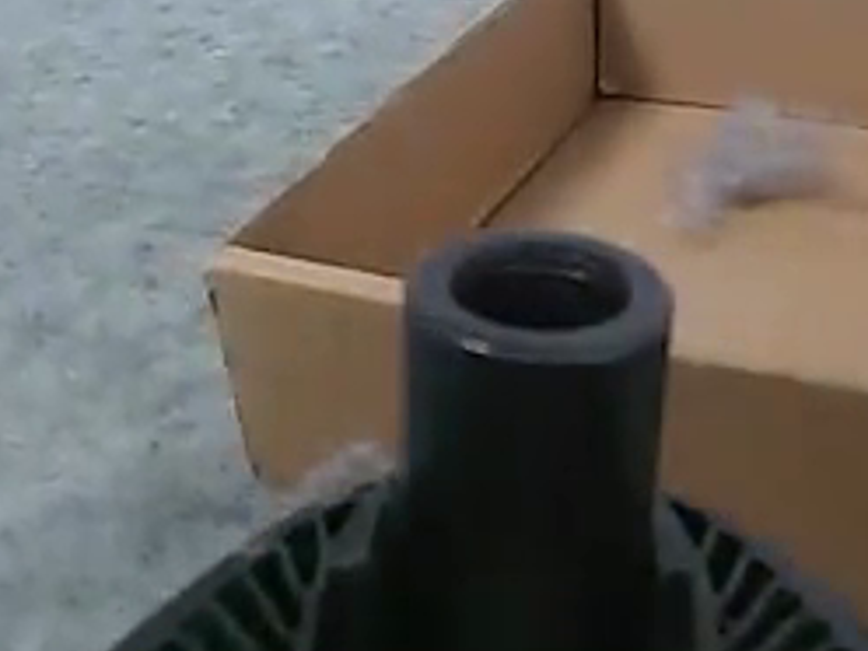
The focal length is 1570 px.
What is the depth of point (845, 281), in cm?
29.1
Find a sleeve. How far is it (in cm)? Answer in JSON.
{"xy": [533, 414], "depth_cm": 10.2}
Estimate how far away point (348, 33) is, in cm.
40.7
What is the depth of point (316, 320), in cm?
21.8
